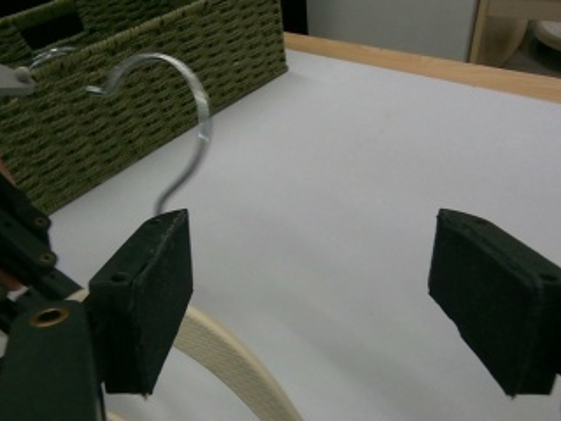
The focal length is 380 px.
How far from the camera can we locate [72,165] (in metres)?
0.356

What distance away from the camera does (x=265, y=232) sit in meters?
0.304

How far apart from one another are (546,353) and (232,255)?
0.239 metres

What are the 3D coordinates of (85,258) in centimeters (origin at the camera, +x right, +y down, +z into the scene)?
(-16.1, 4.0, 31.2)

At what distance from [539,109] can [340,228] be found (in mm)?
241

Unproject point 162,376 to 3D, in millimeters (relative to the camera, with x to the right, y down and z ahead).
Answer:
(-72, 100, 229)

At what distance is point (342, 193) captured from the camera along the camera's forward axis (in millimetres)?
323

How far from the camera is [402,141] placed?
1.189 ft

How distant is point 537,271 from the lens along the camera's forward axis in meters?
0.070

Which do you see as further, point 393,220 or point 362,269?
point 393,220

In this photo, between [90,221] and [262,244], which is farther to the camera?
[90,221]

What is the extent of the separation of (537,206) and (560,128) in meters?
0.110

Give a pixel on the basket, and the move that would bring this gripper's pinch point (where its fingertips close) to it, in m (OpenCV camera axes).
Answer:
[170,86], offset (-0.123, -0.136, 0.286)

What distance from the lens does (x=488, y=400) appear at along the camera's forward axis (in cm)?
19.4

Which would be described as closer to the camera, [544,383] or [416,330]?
[544,383]

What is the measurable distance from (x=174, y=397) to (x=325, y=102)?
33.8cm

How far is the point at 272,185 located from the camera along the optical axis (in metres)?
0.345

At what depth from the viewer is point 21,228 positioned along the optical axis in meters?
0.173
